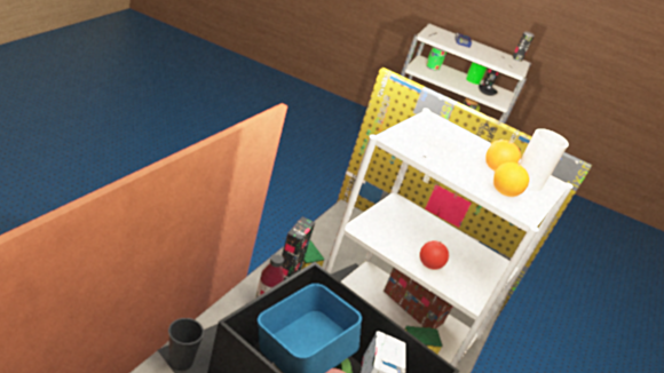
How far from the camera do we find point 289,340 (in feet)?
3.88

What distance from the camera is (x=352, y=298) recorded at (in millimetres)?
1283

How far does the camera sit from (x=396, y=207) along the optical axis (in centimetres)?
145.7

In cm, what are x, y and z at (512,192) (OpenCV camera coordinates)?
(34.4, 1.2, 110.6)

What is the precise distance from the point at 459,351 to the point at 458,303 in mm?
116

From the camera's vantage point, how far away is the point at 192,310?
78.25 inches

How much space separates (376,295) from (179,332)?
54.9cm

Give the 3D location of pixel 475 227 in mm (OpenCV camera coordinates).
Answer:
(421, 119, 1693)

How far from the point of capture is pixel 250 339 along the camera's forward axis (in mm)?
1259

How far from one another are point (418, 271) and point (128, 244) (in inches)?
28.84

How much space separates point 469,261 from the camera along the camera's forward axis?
1347mm

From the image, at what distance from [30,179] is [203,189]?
1.26 metres

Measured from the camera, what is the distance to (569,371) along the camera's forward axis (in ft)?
7.81

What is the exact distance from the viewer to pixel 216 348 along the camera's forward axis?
114.2 centimetres

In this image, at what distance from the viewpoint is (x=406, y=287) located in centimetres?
148.3

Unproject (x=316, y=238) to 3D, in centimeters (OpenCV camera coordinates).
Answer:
(-4.5, 15.3, 168.9)
